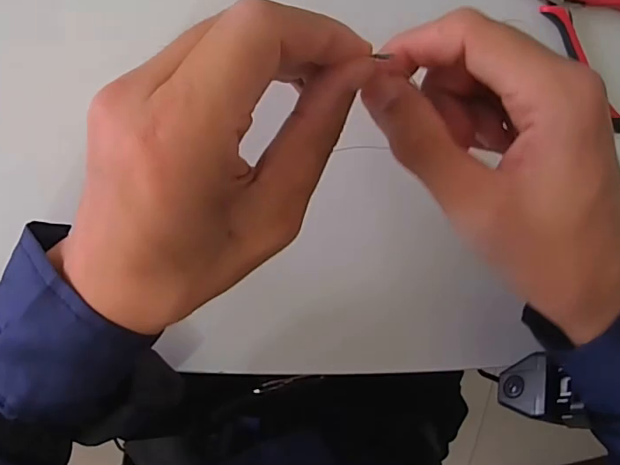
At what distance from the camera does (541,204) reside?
164 mm

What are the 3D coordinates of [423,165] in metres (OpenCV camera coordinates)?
(0.039, -0.022, 0.180)

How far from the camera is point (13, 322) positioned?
180 mm

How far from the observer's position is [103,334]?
0.178 metres

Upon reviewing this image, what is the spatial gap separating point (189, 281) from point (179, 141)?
2.11 inches

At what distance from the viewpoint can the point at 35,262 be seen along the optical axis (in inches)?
7.24

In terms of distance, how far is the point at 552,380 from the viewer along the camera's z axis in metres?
0.246

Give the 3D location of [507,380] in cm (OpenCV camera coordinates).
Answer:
(10.6, 7.5, 26.1)

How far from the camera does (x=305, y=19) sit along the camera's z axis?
14.0 centimetres

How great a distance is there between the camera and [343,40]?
0.150 m

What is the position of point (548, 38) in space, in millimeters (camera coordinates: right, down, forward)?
(138, -104, 268)

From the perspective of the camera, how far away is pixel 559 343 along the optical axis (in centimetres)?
20.4

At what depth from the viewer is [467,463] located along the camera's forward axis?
1324 millimetres
